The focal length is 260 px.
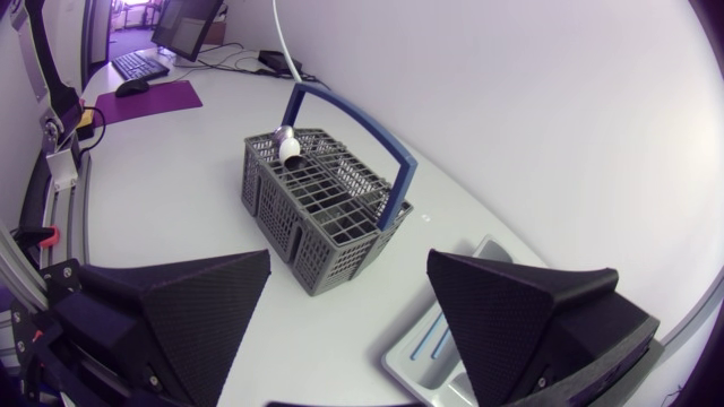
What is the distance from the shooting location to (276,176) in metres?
0.30

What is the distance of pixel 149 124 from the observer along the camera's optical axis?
470 mm

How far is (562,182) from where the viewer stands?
1.712 ft

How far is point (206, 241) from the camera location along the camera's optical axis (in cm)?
32.4

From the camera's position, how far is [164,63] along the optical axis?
78.1 centimetres

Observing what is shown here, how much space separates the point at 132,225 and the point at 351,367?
1.212 ft

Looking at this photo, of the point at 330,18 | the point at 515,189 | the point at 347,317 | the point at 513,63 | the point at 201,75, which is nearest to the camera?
the point at 347,317

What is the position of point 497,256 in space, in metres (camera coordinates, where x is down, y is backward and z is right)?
(0.137, -0.463, 0.303)

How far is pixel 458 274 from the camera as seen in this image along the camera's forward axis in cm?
7.5

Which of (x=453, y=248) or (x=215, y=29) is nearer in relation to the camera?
(x=453, y=248)

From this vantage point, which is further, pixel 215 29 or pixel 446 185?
pixel 215 29

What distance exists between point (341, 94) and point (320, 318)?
0.90 metres

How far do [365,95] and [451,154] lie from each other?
396 millimetres

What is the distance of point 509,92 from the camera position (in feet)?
1.88

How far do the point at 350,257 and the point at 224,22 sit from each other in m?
2.35

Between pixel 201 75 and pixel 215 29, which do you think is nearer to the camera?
pixel 201 75

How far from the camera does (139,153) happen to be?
15.49 inches

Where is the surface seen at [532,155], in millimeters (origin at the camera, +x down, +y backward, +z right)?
(-96, -573, 492)

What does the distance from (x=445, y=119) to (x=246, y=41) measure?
153.8cm

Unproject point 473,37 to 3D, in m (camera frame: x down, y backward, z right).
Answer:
(-0.446, -0.593, 0.355)

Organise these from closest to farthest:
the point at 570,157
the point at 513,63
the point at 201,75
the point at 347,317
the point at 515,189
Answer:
1. the point at 347,317
2. the point at 570,157
3. the point at 513,63
4. the point at 515,189
5. the point at 201,75

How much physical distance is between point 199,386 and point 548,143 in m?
0.77

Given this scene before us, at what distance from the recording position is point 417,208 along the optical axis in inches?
22.32
